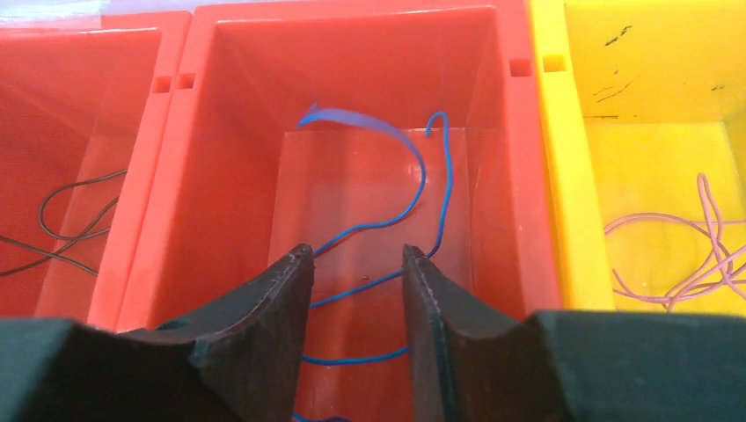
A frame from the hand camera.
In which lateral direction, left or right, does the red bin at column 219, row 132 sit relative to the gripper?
left
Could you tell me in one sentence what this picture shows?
Dark gripper fingers reach over a row of open plastic bins, with blue, dark and pinkish cords or wires lying inside them.
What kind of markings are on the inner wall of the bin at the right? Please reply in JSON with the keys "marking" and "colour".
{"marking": "scuffs or scratches", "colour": "dark"}
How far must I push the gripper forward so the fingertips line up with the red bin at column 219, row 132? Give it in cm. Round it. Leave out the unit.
3
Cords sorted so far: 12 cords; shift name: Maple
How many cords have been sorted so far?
12 cords
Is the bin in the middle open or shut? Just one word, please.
Open
